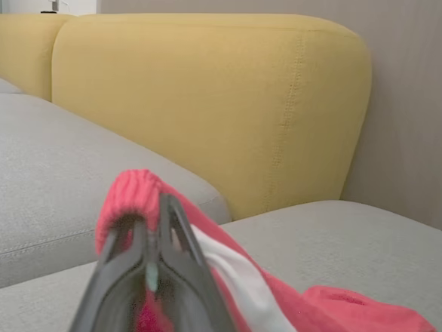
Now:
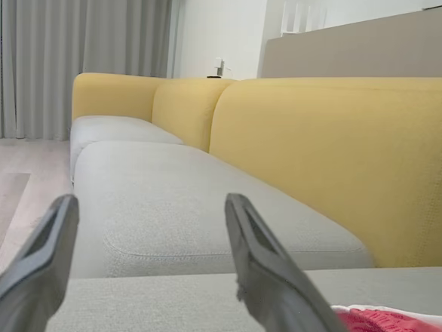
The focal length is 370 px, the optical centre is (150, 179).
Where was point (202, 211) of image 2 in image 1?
[44, 182]
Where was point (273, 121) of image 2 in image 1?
[117, 62]
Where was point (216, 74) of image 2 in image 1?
[50, 9]
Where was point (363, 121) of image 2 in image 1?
[210, 60]
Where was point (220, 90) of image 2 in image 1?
[57, 28]
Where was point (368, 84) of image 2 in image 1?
[212, 19]
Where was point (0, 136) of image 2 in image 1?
out of view
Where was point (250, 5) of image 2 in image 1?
out of view
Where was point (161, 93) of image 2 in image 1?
out of view
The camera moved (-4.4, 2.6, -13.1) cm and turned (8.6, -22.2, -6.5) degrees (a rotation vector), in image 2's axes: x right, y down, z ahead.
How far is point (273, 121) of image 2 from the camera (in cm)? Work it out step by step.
Match in image 1: (117, 62)
Lens distortion: small
Without the rotation = (117, 62) rotated by (-8.6, 22.2, 6.5) degrees = (273, 123)
Shift in y = 123 − 121 = 2 px, too small to triangulate
Estimated depth ≈ 120.1 cm
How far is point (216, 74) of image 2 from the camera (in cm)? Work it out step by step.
Match in image 1: (50, 9)
Lens distortion: small
Without the rotation = (50, 9) rotated by (-8.6, 22.2, 6.5) degrees = (213, 74)
Shift in x = 213 − 216 = -3 px, too small to triangulate
Estimated depth ≈ 247.5 cm
